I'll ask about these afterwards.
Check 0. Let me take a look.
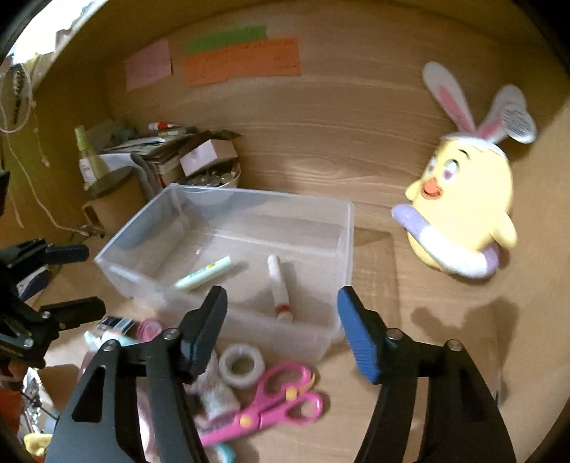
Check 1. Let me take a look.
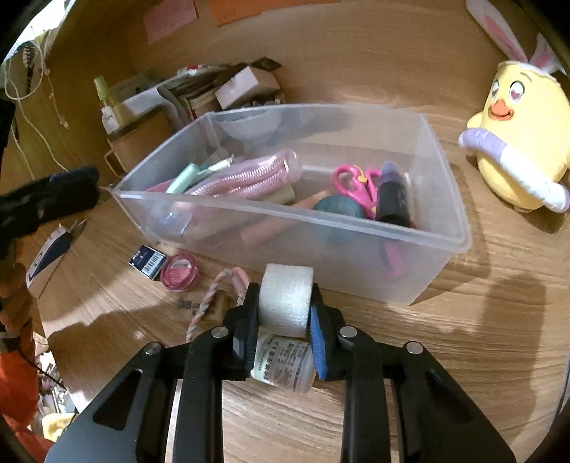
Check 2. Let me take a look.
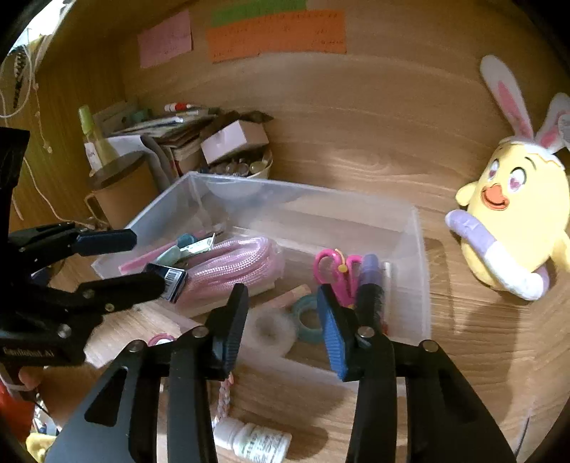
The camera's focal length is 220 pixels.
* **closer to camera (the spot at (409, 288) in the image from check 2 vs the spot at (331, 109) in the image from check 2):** The spot at (409, 288) in the image from check 2.
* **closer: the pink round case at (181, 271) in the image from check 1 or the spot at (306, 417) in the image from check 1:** The spot at (306, 417) in the image from check 1.
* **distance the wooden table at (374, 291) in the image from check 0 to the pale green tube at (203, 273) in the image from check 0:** 8 in.
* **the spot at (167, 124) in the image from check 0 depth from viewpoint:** 14 in.
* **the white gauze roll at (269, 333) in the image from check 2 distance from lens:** 7 in.
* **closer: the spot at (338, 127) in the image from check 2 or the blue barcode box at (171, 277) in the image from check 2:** The blue barcode box at (171, 277) in the image from check 2.
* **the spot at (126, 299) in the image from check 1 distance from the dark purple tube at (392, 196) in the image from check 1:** 10 in.
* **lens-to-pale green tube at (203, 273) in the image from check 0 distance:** 10 in.
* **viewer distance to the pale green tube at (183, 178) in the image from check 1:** 7 in.
